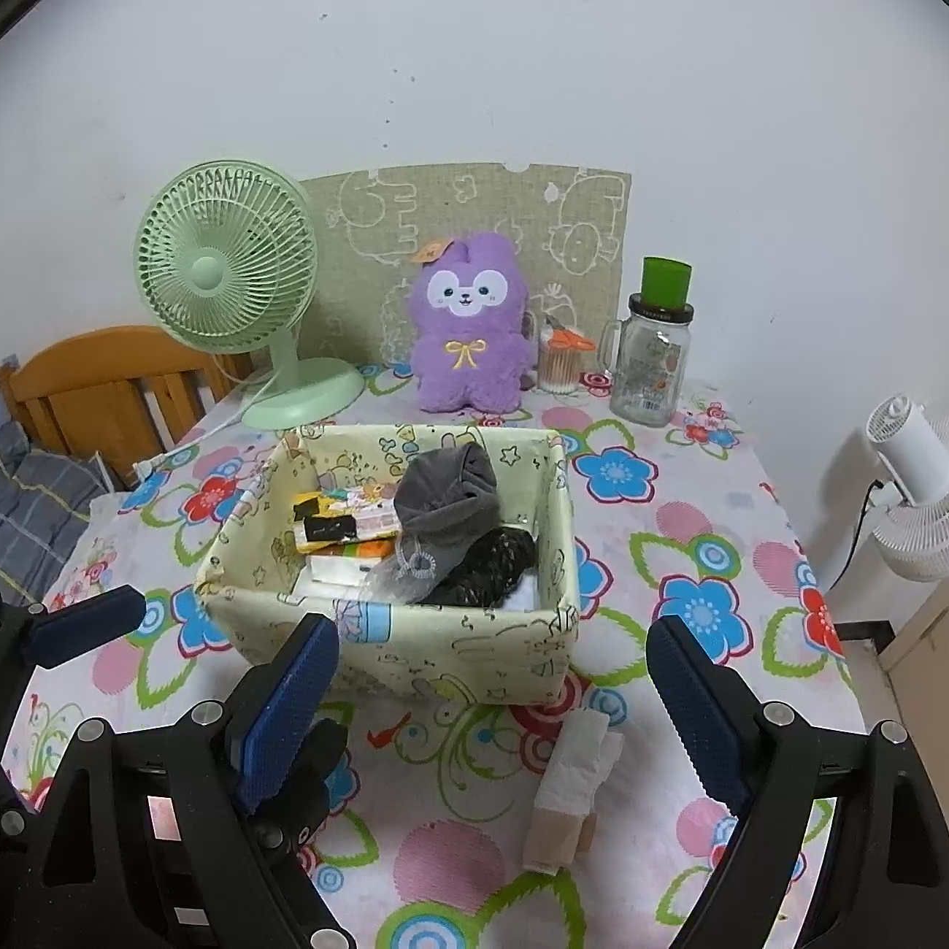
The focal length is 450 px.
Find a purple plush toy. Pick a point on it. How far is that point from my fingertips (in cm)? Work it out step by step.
Where the fingertips would meet: at (495, 623), depth ≈ 12.9 cm
Purple plush toy: at (469, 328), depth ≈ 46.6 cm
Forward = object depth - fingertip depth = 46.6 - 12.9 = 33.7 cm
Right of the fingertips ≈ -2.6 cm
Down from the fingertips ≈ -22.3 cm
Straight-line distance = sqrt(forward^2 + right^2 + down^2) = sqrt(33.7^2 + (-2.6)^2 + (-22.3)^2) = 40.5 cm
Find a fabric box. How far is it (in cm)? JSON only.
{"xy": [451, 643], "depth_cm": 19.5}
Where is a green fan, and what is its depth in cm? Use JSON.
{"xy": [231, 291], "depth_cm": 34.8}
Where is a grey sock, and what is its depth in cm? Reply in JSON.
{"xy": [447, 493], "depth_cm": 26.2}
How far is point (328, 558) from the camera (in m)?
0.278
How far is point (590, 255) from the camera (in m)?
0.502
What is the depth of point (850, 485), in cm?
65.5
